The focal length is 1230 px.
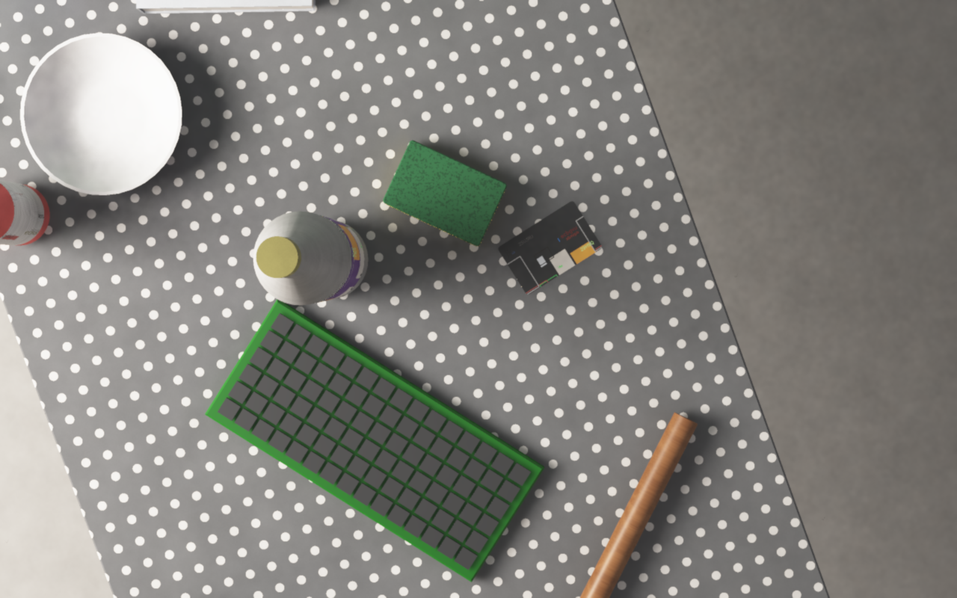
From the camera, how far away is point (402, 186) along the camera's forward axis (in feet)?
3.768

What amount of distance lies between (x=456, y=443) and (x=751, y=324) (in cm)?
81.4

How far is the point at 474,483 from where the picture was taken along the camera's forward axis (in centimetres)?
116.5

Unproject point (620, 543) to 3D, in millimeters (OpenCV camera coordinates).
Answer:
(134, 231, 1158)

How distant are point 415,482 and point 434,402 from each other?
78mm

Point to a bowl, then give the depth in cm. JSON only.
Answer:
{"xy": [101, 113], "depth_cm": 116.8}

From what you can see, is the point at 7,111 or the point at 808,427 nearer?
the point at 7,111

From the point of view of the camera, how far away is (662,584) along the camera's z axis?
3.885 ft

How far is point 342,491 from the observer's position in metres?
1.168

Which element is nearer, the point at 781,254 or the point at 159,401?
the point at 159,401

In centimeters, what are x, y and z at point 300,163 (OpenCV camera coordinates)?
(-17.1, -13.0, 117.3)

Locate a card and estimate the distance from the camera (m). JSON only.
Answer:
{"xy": [549, 247], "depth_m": 1.175}

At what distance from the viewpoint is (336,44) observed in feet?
3.840

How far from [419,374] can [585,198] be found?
0.232 meters

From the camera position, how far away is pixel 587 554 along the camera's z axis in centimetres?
118.3

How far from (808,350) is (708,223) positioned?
0.244 metres

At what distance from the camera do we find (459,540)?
3.825 ft

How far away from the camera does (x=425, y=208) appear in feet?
3.769

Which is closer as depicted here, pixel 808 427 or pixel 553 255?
pixel 553 255
